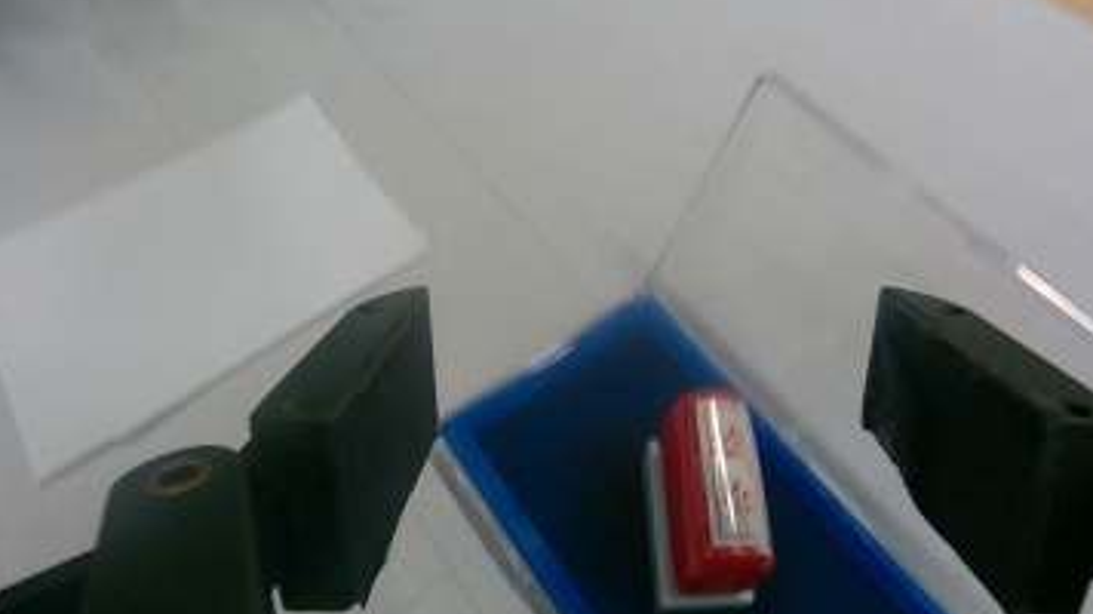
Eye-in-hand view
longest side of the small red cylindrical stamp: 4.9 cm
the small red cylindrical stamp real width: 2.4 cm
